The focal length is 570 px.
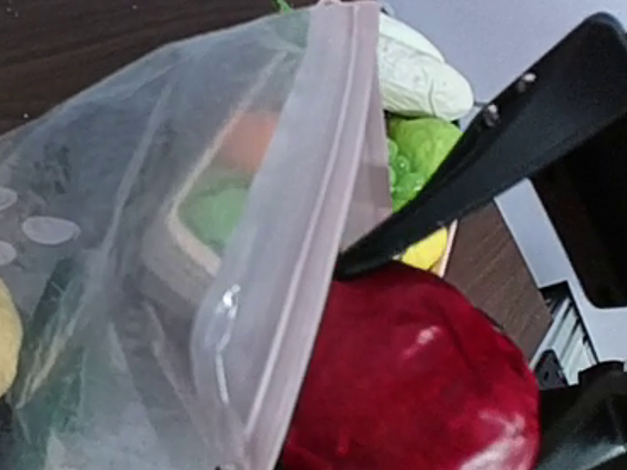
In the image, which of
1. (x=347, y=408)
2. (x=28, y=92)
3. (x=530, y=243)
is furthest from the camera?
(x=530, y=243)

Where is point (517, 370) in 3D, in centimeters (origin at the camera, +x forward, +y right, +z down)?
(10.9, 4.1, 2.8)

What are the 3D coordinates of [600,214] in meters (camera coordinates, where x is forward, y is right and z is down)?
(0.147, 0.081, -0.004)

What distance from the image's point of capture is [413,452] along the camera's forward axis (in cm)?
9.5

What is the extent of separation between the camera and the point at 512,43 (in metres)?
0.657

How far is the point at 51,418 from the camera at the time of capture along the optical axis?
10.24 inches

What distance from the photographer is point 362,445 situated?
96mm

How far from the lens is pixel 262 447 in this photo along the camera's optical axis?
8.2cm

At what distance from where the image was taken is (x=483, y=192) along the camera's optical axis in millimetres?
109

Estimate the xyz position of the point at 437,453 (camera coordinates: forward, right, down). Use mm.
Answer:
(95, 22, 39)

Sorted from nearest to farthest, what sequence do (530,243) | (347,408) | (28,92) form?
(347,408), (28,92), (530,243)

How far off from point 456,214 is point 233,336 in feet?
0.163

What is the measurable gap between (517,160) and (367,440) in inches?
2.35

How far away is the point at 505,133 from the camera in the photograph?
10.7cm

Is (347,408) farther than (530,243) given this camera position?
No

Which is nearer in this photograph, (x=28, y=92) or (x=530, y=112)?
(x=530, y=112)

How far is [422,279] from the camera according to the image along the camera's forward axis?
0.117 meters

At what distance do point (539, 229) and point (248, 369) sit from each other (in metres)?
0.725

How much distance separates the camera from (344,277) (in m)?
0.115

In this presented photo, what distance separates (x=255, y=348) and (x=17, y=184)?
0.295m

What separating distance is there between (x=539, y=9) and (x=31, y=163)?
58.5 cm

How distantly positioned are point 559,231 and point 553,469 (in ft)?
0.225
